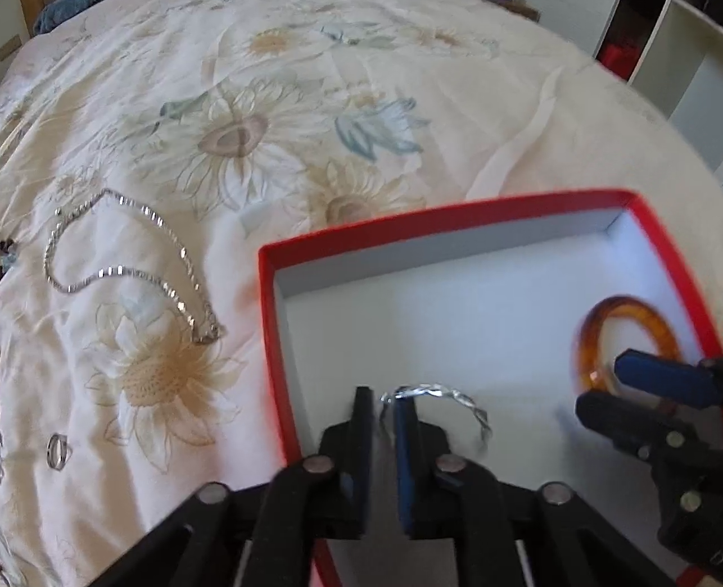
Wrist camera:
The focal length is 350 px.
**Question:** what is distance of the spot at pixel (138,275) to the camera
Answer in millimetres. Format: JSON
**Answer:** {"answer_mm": 145}

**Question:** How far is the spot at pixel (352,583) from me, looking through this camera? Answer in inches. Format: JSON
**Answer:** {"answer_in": 3.7}

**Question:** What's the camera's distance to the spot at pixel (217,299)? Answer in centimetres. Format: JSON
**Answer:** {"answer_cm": 15.0}

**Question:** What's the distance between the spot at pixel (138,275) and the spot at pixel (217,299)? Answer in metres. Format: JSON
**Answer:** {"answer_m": 0.045}

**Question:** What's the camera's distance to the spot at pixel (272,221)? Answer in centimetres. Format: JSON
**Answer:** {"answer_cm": 16.7}

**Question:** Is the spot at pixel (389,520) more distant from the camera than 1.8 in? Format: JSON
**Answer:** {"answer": true}

